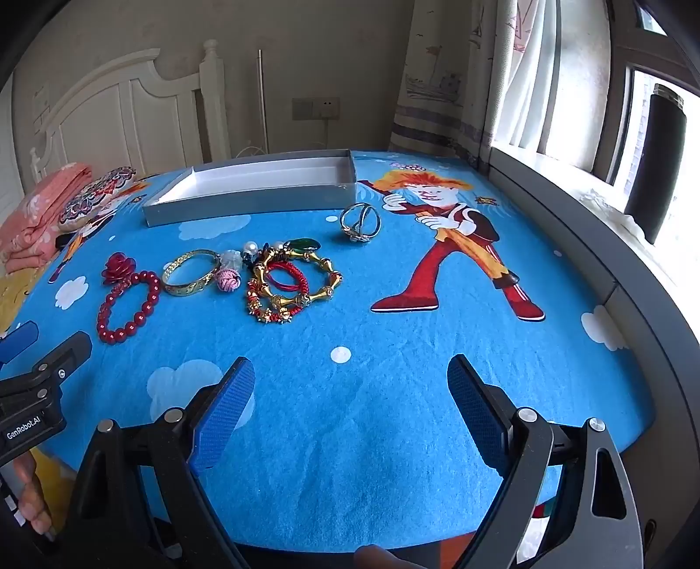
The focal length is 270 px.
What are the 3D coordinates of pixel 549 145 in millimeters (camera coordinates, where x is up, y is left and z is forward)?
(348, -480, 452)

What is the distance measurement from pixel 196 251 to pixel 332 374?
0.19m

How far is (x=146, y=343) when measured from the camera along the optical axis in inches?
6.37

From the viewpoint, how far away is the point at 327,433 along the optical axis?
0.13 metres

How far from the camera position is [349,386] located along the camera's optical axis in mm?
150

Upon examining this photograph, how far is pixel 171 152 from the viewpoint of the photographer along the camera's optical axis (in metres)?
0.83

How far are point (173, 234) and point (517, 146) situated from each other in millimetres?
685

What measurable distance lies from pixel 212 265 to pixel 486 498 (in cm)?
27.5

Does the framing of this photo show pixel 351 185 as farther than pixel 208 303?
Yes

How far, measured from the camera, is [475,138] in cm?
43.8

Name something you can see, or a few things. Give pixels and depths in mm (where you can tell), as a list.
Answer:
- shallow grey box (245, 203): 290 mm
- red rose ornament (117, 267)
- red bead bracelet (128, 306)
- dark cylinder (654, 161)
- gold bangle (191, 272)
- grey window ledge (613, 244)

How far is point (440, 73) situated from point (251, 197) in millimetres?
610

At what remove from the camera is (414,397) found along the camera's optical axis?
0.14m

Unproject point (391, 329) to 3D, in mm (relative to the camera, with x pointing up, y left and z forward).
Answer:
(-27, -28, 181)

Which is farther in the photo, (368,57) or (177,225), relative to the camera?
(368,57)

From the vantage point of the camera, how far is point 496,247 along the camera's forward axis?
26.0 centimetres

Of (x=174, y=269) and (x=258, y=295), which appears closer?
(x=258, y=295)

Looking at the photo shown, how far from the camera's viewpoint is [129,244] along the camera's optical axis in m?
0.27
